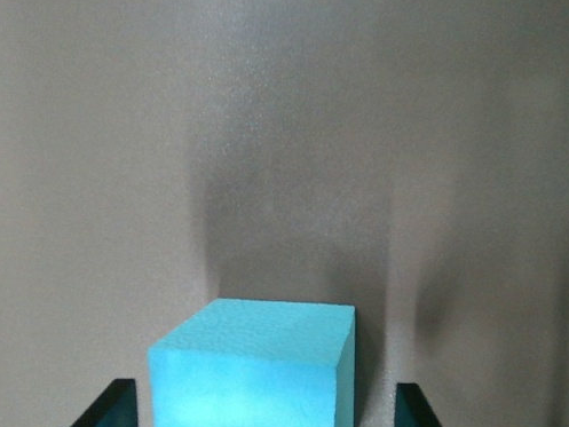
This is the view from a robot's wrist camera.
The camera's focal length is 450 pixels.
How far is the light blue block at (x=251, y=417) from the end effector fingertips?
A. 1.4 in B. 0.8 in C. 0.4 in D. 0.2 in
A. 1.4 in

